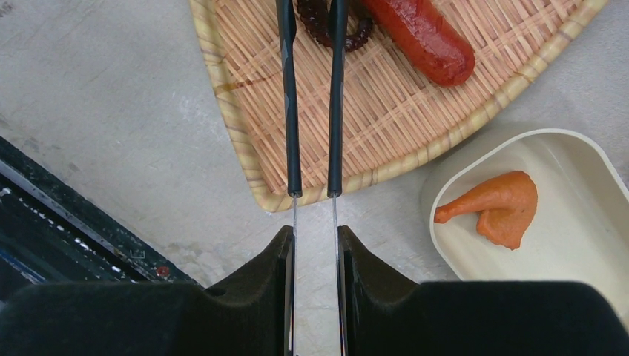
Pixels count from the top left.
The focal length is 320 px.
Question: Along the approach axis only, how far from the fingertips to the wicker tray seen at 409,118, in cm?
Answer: Around 8.5 cm

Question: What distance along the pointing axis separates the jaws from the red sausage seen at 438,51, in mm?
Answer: Around 85 mm

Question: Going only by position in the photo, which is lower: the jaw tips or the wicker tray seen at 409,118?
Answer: The jaw tips

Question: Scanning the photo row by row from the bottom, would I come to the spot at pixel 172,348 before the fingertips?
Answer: Yes

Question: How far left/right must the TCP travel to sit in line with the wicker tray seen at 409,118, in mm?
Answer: Right by 58 mm

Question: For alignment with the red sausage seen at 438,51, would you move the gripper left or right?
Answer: Right

